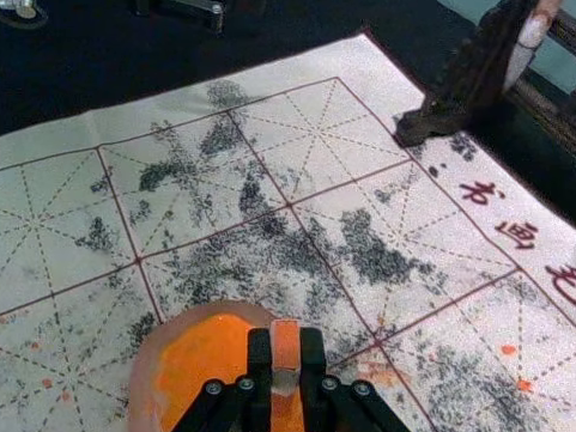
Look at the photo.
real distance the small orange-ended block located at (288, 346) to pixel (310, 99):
9.8 in
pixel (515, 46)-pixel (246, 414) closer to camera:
Pixel (246, 414)
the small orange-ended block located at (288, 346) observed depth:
6.0 in
